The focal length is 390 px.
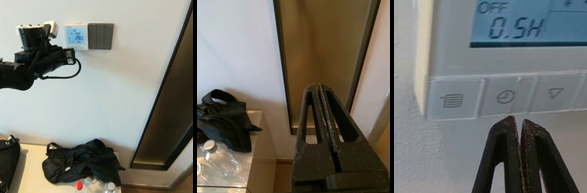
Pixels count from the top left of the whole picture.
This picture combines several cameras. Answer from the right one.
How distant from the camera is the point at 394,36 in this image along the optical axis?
0.11 meters

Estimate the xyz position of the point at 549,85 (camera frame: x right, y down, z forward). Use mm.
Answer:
(18, -3, 119)

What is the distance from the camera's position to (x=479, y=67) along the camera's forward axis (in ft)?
0.35

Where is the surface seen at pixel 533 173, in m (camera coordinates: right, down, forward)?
(0.011, 0.020, 0.101)

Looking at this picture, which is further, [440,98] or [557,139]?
[557,139]

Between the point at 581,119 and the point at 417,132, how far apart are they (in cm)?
6.8

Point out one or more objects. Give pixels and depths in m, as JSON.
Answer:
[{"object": "white thermostat", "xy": [559, 61], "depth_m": 0.115}]

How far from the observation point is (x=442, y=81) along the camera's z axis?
10.6cm

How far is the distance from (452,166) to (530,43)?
0.07 metres

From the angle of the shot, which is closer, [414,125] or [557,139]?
[414,125]

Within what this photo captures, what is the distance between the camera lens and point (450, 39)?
0.325ft

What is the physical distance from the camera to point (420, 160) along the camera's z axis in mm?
149

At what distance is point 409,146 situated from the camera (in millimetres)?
142

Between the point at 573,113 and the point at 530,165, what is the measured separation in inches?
2.43

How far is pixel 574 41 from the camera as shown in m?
0.11

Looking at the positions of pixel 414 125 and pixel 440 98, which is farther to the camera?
pixel 414 125

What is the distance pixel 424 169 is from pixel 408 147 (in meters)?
0.01

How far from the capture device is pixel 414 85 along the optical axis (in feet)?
0.39
